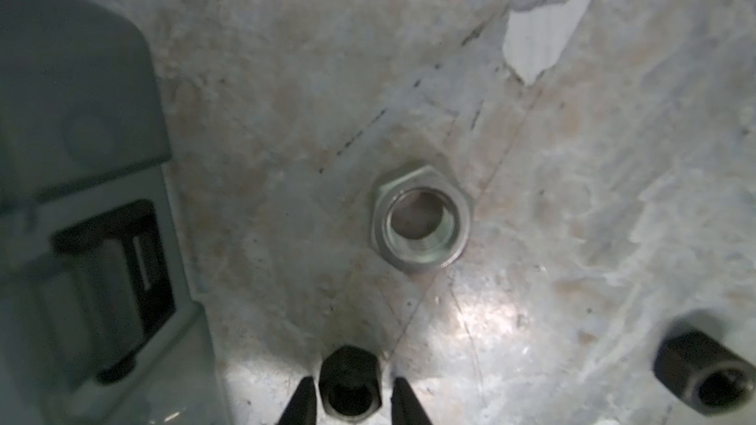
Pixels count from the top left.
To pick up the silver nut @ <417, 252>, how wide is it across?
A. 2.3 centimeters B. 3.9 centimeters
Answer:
A
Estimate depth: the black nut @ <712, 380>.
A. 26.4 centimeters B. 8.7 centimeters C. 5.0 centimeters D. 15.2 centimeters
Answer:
B
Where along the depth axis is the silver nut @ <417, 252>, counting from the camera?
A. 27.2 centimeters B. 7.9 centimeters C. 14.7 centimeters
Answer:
B
